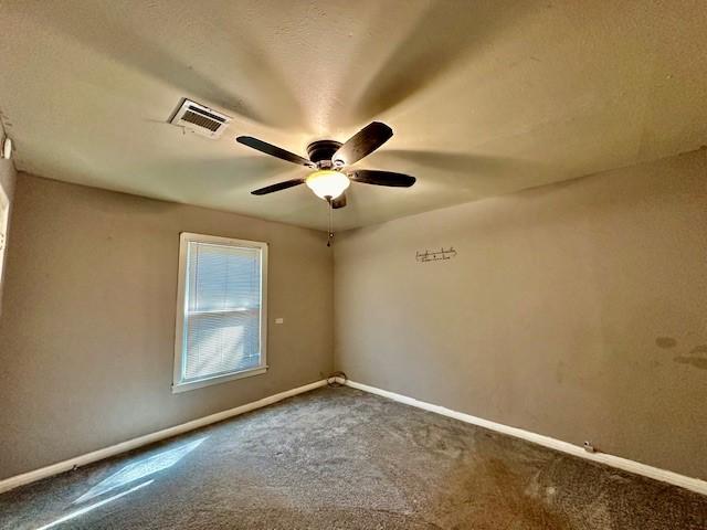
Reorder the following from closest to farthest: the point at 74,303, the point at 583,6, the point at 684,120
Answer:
the point at 583,6
the point at 684,120
the point at 74,303

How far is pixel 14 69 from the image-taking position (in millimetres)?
1243

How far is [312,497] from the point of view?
2008mm

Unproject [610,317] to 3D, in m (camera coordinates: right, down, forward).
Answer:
(2.17, 0.44, 2.41)

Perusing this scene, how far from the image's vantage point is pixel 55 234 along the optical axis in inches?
96.0

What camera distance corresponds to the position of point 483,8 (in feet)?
3.38

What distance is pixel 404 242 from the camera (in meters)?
3.86

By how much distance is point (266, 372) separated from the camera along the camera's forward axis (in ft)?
12.3

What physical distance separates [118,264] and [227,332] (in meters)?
1.31

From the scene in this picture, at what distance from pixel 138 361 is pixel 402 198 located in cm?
315

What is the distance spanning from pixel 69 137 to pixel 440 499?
343cm

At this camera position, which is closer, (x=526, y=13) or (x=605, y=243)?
(x=526, y=13)

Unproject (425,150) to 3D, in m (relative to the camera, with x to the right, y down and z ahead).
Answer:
(0.52, -0.83, 2.06)

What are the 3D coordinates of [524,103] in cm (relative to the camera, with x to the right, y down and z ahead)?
(94, -89, 157)

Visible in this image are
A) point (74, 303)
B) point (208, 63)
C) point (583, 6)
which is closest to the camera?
point (583, 6)

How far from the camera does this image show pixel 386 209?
3514mm

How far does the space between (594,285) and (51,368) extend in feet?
15.3

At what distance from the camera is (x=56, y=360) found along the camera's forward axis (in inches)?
94.3

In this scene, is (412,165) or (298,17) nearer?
(298,17)

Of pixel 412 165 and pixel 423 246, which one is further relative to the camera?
pixel 423 246

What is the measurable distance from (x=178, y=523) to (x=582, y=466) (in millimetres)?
2998

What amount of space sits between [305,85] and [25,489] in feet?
11.3

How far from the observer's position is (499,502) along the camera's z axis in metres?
1.94
